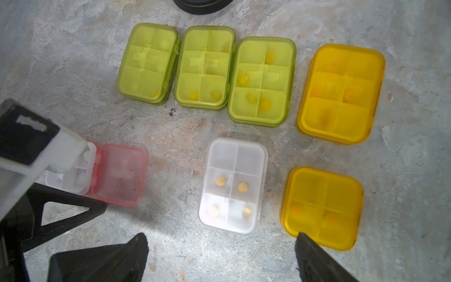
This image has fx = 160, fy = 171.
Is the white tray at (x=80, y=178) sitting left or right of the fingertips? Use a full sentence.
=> The lateral correction needed for the white tray at (x=80, y=178) is to the left.
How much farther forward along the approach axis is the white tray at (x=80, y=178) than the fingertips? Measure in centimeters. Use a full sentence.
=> In the pointing direction, the distance still to close between the jaws and the white tray at (x=80, y=178) is 12.0 centimeters.
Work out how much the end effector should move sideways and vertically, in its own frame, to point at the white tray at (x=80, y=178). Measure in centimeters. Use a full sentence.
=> The alignment correction needed for the white tray at (x=80, y=178) in the gripper frame is 19.8 centimeters left and 4.7 centimeters down.
